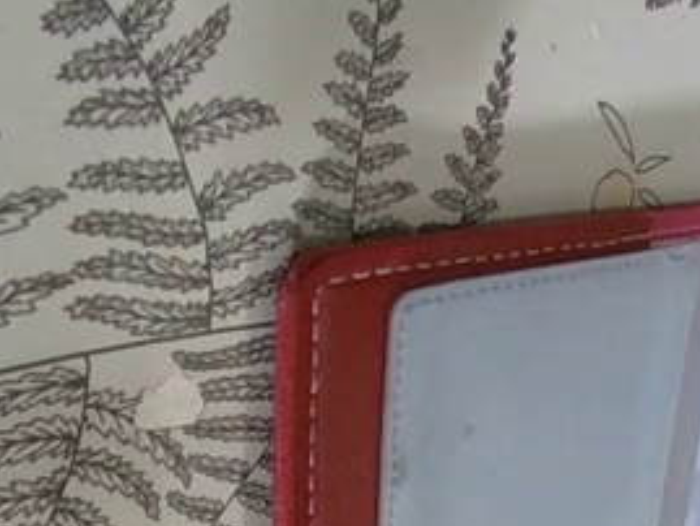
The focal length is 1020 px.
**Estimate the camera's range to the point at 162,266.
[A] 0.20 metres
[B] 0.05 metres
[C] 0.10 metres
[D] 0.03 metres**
C

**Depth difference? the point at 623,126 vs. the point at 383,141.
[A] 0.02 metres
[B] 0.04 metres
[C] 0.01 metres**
A

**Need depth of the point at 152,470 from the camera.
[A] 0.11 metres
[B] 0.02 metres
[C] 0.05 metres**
A

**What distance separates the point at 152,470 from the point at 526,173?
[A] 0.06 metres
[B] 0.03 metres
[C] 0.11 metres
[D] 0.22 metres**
A

